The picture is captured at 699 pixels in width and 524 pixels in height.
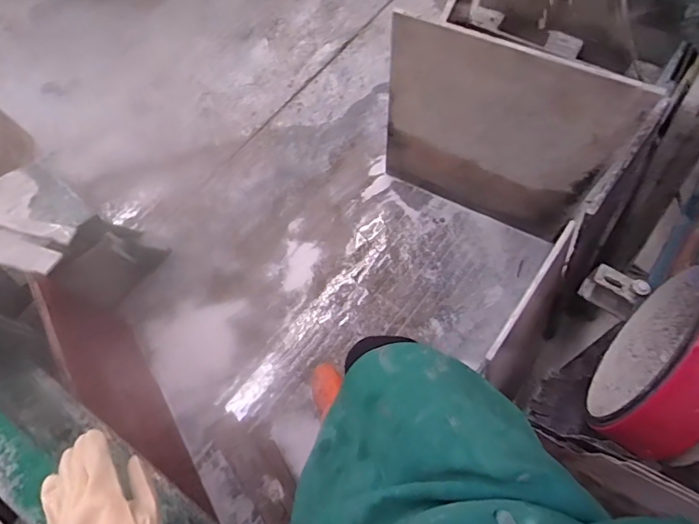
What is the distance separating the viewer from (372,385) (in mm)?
651

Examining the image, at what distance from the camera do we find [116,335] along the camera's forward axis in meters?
1.128

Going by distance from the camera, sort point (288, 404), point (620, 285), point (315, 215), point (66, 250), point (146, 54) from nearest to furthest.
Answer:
point (620, 285) < point (66, 250) < point (288, 404) < point (315, 215) < point (146, 54)

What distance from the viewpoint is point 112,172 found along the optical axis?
5.236 feet

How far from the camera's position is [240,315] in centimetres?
134.5

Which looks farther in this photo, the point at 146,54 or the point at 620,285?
the point at 146,54

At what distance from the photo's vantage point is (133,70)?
1.773m

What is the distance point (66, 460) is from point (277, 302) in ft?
2.733

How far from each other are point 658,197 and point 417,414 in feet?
2.590

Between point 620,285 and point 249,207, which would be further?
point 249,207

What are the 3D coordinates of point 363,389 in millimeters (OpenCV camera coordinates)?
(20, 180, 663)

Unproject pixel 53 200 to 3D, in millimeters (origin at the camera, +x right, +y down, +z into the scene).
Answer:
(-713, -149, 1143)

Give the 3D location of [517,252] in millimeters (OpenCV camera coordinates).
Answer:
(514, -29, 1422)

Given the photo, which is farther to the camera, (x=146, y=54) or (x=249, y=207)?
(x=146, y=54)

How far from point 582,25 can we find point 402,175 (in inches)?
28.97

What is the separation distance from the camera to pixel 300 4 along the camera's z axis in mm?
1857

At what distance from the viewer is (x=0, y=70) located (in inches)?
70.51

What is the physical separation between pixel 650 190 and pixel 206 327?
3.777 feet

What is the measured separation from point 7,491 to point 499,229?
1293 mm

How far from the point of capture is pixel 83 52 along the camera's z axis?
1832mm

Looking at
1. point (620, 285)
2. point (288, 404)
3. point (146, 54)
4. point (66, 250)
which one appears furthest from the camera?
point (146, 54)

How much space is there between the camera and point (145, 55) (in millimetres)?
1788

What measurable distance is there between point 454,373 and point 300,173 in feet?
3.402
